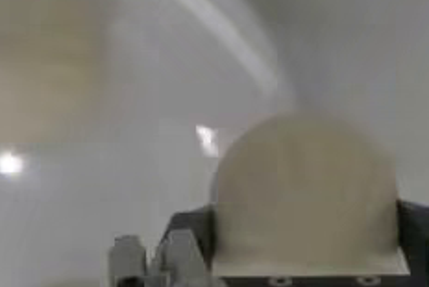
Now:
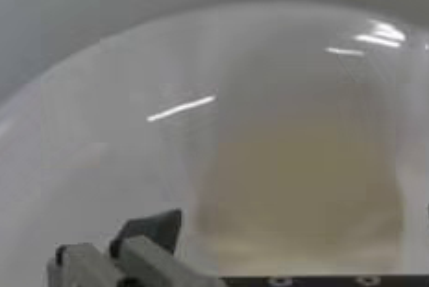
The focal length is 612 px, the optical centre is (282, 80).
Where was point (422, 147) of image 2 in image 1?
[134, 9]
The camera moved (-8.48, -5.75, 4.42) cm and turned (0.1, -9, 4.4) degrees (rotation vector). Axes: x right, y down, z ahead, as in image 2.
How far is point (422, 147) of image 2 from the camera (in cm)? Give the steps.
Same point in image 1: (134, 9)
Lens distortion: small
With the camera's turn undone = (134, 9) rotated by (-0.1, 9, -4.4) degrees = (228, 20)
Disparity in x = 228 - 422 = -194 px
Pixels from centre = 228 - 282 = -54 px
Depth = (focal length · move right - pixels from centre · move ahead) / disparity = (612 · (-8.48) - (-54) · 4.42) / (-194) = (-5189.76 - (-238.68)) / (-194) = -4951.08 / (-194) = 25.5 cm
